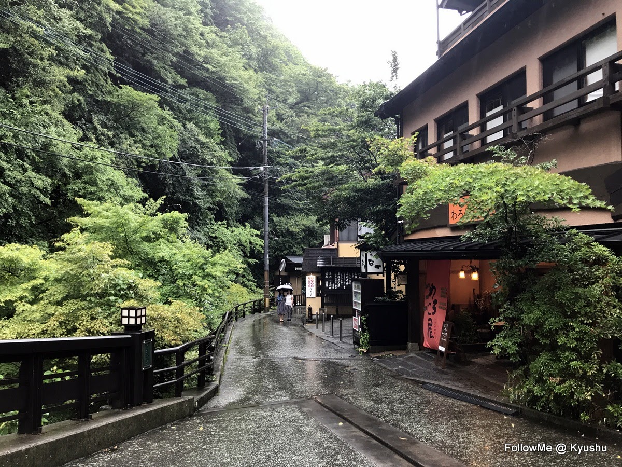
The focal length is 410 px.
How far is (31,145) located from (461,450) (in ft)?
55.2

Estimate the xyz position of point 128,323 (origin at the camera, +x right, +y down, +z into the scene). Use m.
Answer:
(-2.65, 1.31, 5.93)

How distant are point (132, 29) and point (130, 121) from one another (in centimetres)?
863

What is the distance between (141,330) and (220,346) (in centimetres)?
711

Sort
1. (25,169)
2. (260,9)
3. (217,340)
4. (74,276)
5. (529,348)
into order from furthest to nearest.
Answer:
(260,9), (25,169), (217,340), (74,276), (529,348)

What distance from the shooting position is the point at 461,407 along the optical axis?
281 inches

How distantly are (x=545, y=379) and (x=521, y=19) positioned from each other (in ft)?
27.9

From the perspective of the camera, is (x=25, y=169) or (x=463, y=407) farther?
(x=25, y=169)

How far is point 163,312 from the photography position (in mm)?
7805

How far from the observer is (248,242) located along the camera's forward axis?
32312 millimetres

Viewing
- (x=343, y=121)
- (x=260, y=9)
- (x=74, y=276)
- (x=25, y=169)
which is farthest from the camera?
(x=260, y=9)

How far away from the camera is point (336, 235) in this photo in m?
29.6

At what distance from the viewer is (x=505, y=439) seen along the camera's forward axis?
214 inches

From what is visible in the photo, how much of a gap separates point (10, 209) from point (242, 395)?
1136cm

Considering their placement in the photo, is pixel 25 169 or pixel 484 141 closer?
pixel 484 141

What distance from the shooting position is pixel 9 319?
376 inches

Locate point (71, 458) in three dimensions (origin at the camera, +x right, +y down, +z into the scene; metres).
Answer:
(-2.60, 2.44, 4.42)

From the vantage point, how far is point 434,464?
458 centimetres

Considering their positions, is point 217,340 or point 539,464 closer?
point 539,464

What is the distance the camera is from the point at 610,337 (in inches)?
221

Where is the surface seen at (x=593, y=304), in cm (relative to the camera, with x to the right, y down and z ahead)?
(400, 100, 578)

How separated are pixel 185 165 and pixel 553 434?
81.6 feet

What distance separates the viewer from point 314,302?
26703 millimetres
